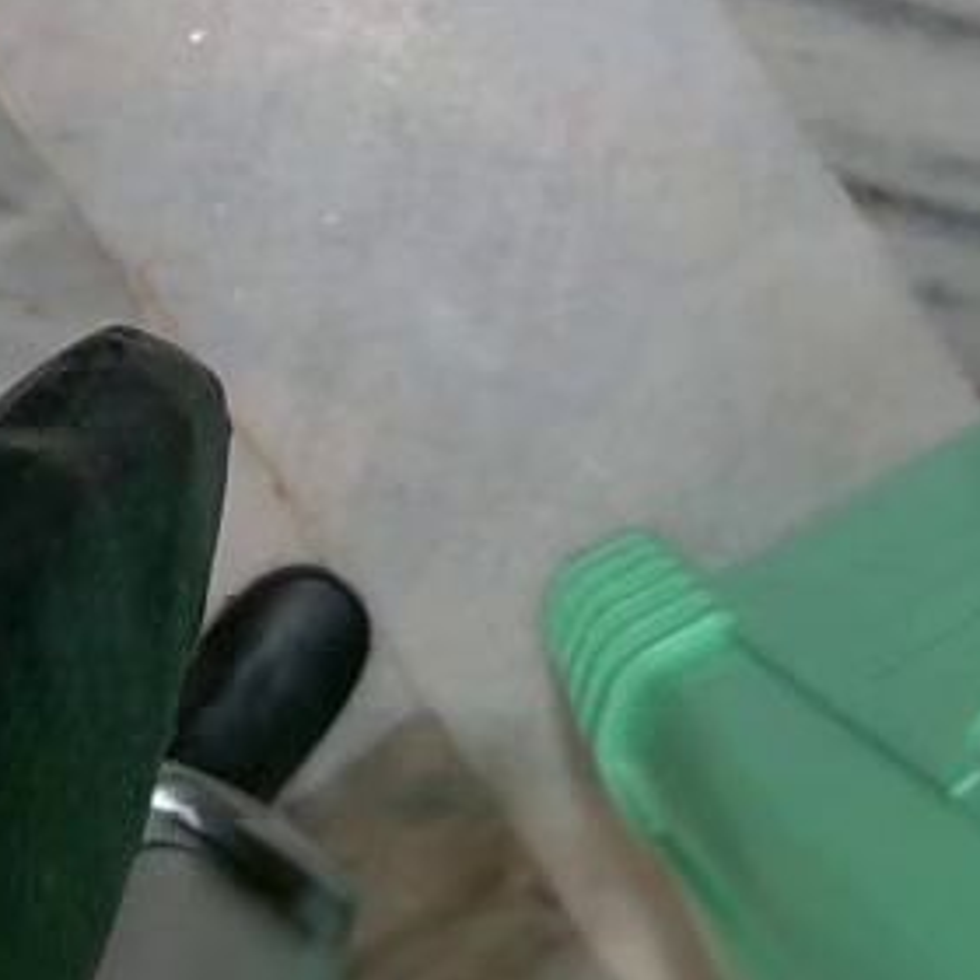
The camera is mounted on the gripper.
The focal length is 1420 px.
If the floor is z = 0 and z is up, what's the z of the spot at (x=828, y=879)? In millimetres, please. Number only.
313
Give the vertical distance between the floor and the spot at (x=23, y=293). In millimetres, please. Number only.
0
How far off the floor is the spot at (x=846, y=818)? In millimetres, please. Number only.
300
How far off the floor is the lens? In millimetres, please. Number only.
645
